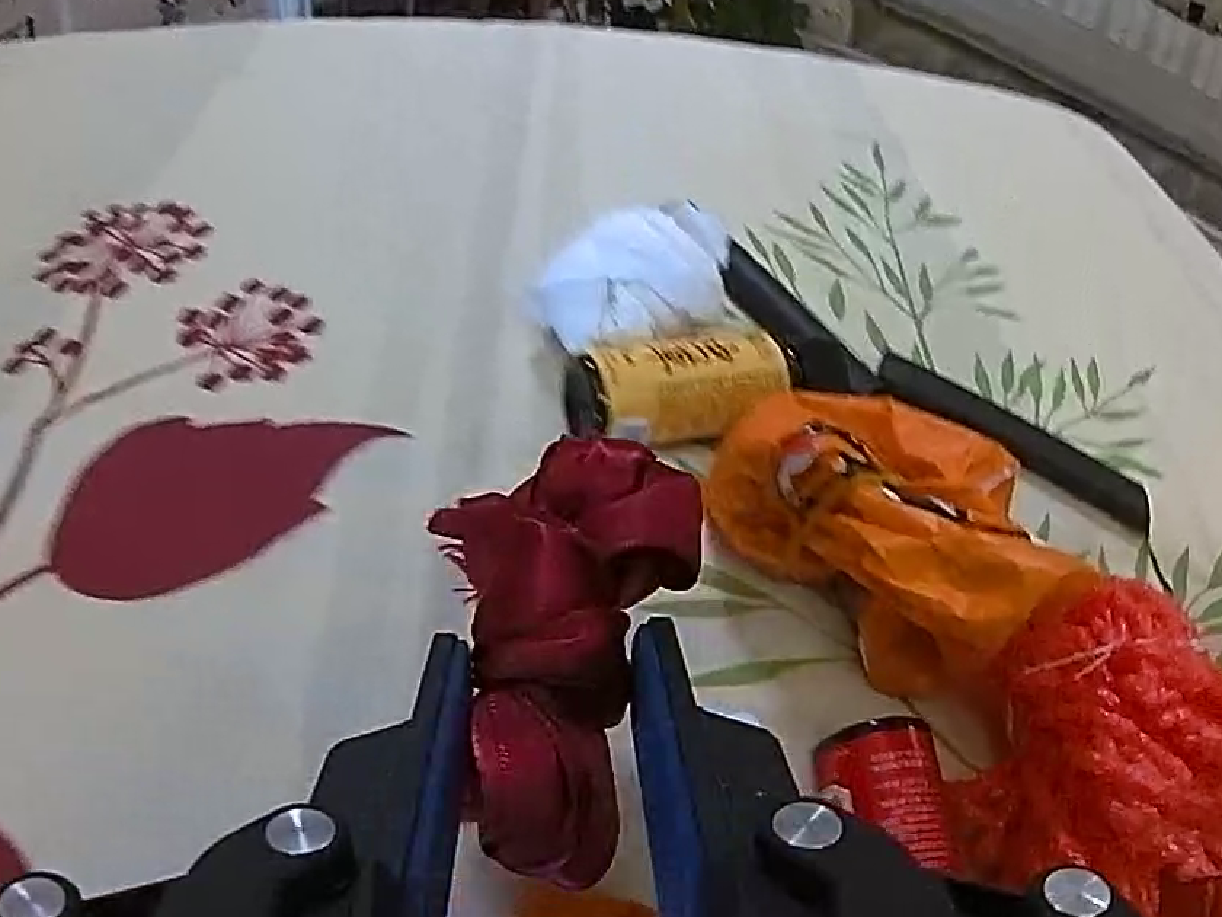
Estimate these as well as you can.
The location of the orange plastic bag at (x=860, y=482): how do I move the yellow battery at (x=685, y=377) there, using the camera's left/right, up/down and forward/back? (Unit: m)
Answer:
Right by 0.027 meters; down by 0.022 meters; back by 0.040 meters.
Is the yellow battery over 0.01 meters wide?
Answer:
Yes.
